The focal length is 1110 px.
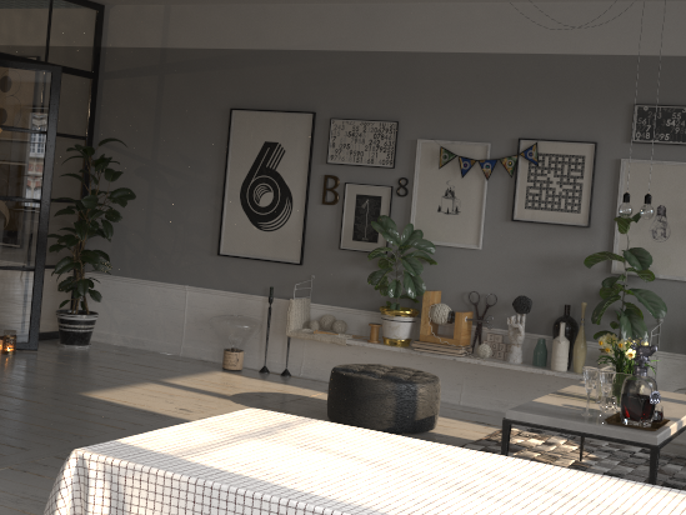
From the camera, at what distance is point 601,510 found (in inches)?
99.0

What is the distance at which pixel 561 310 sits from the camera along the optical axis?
793cm

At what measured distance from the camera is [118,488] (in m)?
2.57

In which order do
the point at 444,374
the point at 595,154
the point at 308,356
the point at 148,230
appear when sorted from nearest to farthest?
the point at 595,154 → the point at 444,374 → the point at 308,356 → the point at 148,230

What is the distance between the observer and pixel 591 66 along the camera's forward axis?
7813 millimetres

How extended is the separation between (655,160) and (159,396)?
3764mm

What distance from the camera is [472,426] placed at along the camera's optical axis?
24.5ft

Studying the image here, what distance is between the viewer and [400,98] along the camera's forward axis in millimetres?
8508

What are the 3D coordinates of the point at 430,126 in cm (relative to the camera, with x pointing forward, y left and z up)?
(839, -67, 100)

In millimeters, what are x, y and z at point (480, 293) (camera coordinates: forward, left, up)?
(8214, -1018, -261)

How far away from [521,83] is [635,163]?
3.38 ft

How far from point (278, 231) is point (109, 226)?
1442mm

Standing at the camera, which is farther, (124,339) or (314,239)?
(124,339)

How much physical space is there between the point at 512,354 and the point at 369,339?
1.13 m

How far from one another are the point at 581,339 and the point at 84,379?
3.51 meters

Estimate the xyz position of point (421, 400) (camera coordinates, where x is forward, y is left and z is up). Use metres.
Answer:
(6.99, -0.49, -0.89)

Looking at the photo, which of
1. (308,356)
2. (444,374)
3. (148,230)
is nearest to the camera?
(444,374)

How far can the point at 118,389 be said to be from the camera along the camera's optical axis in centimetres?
767

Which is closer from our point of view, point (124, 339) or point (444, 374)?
point (444, 374)

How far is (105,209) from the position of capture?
9.84 meters

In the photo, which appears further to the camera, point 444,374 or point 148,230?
point 148,230

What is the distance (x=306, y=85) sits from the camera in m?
8.89

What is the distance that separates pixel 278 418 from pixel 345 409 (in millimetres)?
3825
